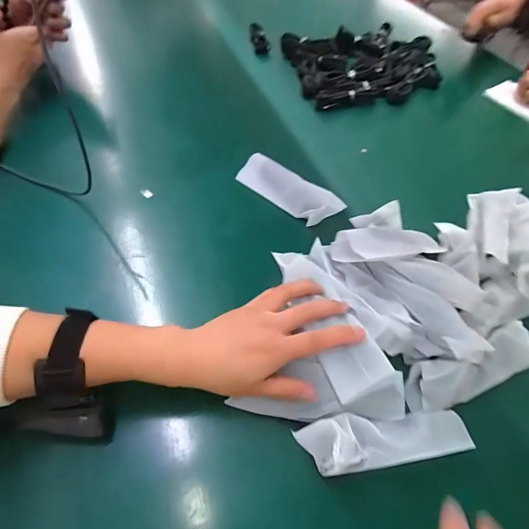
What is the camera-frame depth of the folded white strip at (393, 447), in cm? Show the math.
Edges: (305, 451), (464, 423)
Real size parallel to the image plane: about 13.3 cm
Size in pixels = sqrt((464 - 305)^2 + (451 - 423)^2) = 161 px
Focal length: about 360 px
Depth = focal length * real size / size in pixels = 360 * 13.3 / 161 = 29.7 cm
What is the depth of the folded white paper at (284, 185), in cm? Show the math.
Edges: (248, 158), (335, 214)
Real size parallel to the image plane: about 14.4 cm
Size in pixels = sqrt((335 - 248)^2 + (214 - 158)^2) = 103 px
Depth = focal length * real size / size in pixels = 360 * 14.4 / 103 = 50.3 cm
